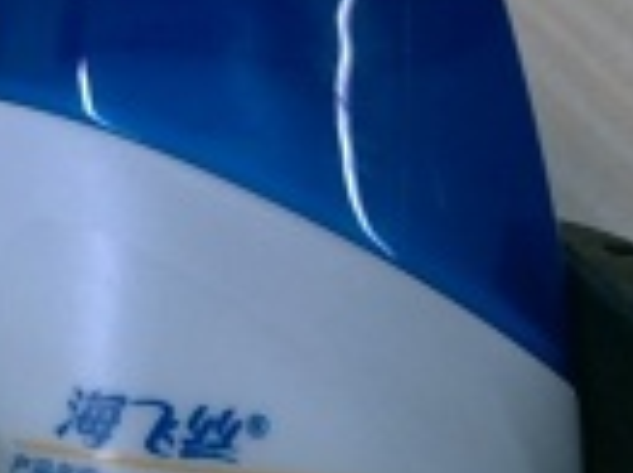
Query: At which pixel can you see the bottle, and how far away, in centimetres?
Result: (234, 374), 7 cm
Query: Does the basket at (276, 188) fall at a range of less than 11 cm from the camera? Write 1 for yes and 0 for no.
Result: Can't see any basket
